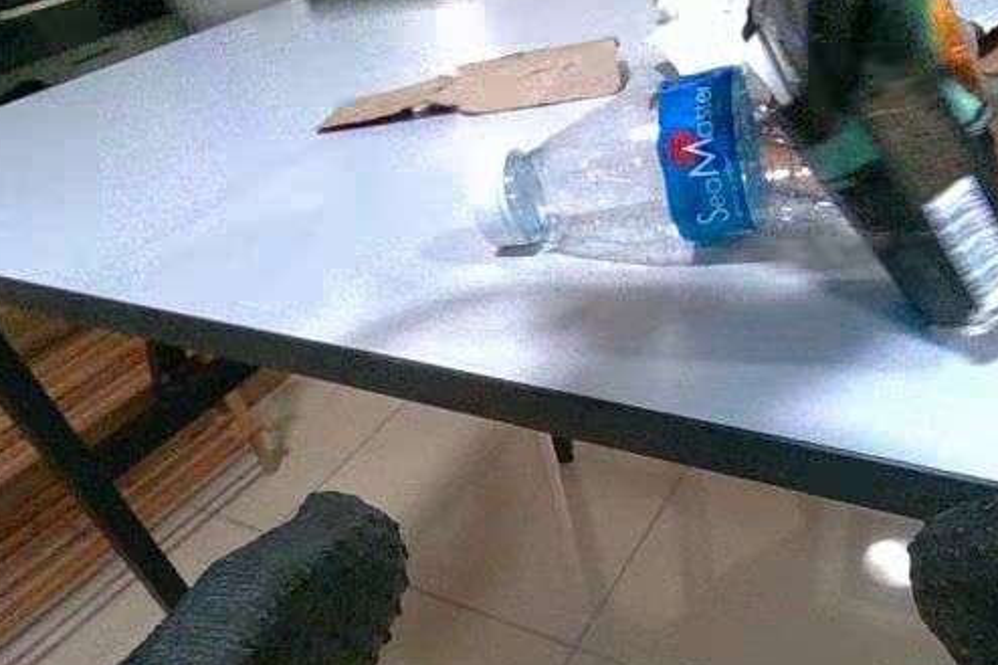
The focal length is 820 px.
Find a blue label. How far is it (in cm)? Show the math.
Location: (673, 170)
Edge pixels: (696, 74), (725, 241)
Size in the image = √((725 − 696)² + (241 − 74)²) = 169 px
Real size ≈ 4.8 cm
Distance from the camera = focal length × real size / size in the image = 820 × 4.8 / 169 = 23.3 cm
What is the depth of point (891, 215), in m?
0.182
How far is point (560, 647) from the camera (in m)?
0.978
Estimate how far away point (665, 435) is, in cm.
21.3
